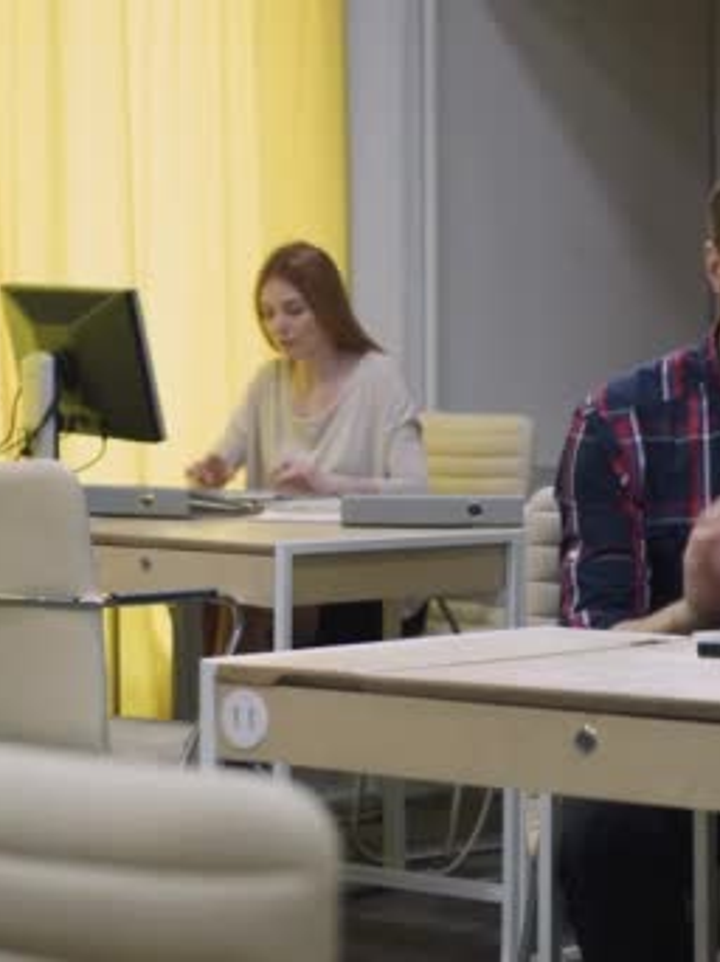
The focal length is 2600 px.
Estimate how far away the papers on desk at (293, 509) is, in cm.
534.0
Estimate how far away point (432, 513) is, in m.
4.95
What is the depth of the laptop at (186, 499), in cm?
512.5
